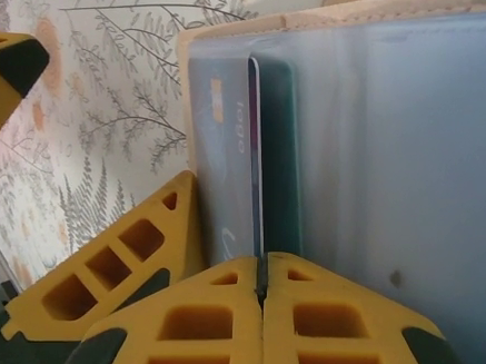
sideways and up-down gripper shift to the credit card at x=256, y=154	0.2 centimeters to the left / 1.8 centimeters up
remaining stroke from the gripper tips to the credit card at x=256, y=154	2.2 centimeters
